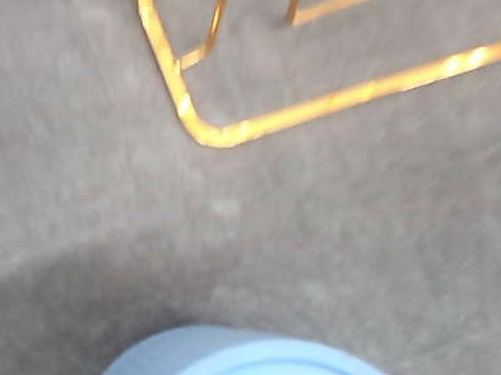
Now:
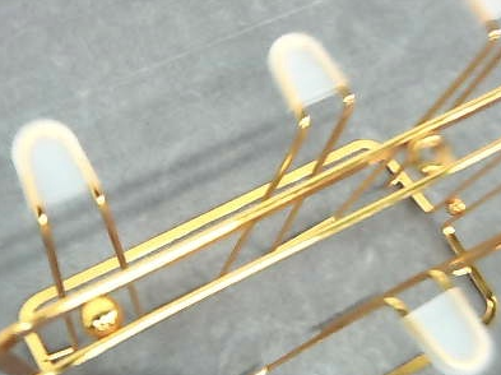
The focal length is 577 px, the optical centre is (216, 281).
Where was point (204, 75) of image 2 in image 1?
out of view
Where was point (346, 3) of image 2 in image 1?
out of view
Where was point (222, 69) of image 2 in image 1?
out of view
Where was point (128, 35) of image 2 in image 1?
out of view
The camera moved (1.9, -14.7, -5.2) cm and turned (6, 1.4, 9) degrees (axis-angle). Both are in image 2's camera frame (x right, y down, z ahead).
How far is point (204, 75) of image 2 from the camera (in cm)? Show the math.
In image 1: out of view, so can't triangulate
Depth ≈ 35.5 cm
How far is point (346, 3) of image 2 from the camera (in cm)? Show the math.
In image 1: out of view, so can't triangulate
Depth ≈ 38.6 cm
